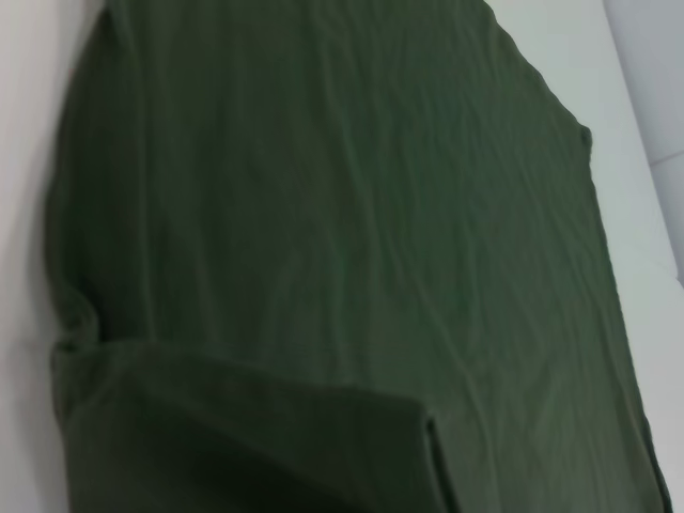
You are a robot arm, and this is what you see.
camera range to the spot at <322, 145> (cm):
29.9
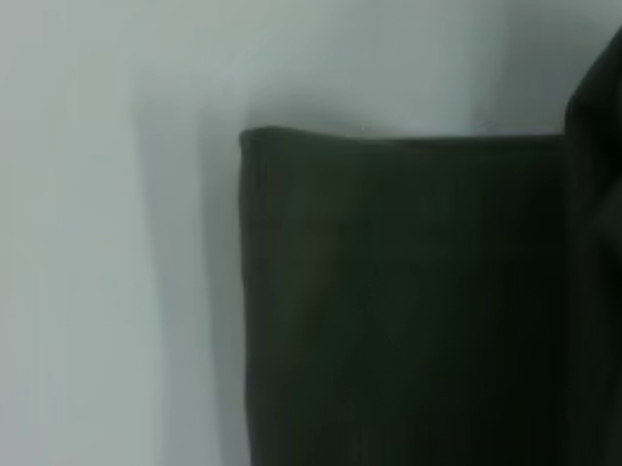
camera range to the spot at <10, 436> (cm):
19.8
